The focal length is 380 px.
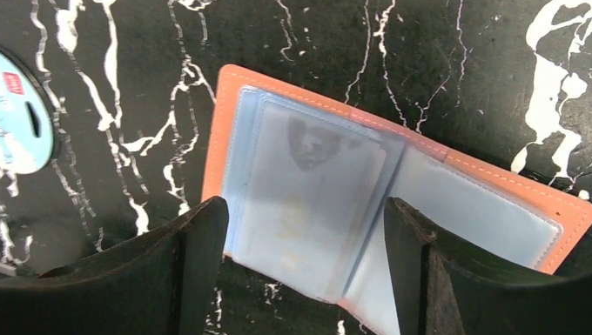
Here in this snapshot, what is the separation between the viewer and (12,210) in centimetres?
27.8

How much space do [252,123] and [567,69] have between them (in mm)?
123

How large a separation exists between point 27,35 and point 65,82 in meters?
0.030

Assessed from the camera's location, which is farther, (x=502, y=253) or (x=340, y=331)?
(x=340, y=331)

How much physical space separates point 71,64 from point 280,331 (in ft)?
0.618

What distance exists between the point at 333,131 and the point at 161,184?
4.36 inches

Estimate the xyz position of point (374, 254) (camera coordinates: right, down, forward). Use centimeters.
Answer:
(3.6, 4.0, 17.1)

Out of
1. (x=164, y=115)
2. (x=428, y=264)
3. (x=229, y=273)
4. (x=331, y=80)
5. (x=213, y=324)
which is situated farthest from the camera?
(x=213, y=324)

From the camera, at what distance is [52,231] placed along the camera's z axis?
0.272 meters

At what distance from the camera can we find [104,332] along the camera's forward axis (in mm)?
67

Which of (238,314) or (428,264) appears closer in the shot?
(428,264)

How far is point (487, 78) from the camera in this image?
0.132 meters

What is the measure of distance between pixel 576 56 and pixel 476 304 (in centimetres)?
10.6

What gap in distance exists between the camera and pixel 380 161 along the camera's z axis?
0.152 meters

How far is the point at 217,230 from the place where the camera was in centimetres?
13.7

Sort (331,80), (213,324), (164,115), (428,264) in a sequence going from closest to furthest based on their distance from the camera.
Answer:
(428,264) → (331,80) → (164,115) → (213,324)

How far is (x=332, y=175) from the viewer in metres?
0.163

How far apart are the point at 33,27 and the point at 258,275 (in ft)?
0.578

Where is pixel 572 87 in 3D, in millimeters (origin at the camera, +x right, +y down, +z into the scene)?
(96, -28, 123)

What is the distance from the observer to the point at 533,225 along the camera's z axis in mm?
139

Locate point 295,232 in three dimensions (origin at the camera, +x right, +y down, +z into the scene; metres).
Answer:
(0.000, 0.031, 0.182)

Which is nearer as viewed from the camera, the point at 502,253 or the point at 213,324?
the point at 502,253

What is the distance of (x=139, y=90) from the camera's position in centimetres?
19.3
